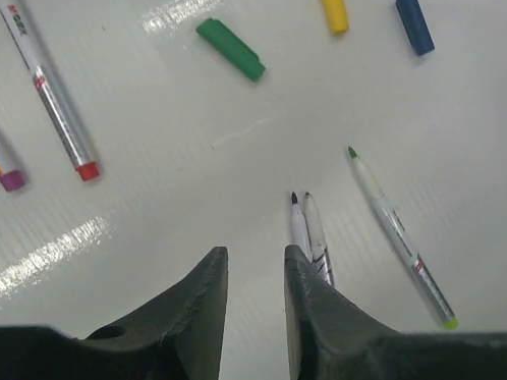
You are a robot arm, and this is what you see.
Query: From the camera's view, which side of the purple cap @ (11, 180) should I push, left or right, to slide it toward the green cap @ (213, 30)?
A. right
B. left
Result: B
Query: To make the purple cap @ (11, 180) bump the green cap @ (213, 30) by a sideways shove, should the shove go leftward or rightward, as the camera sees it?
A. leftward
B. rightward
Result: B
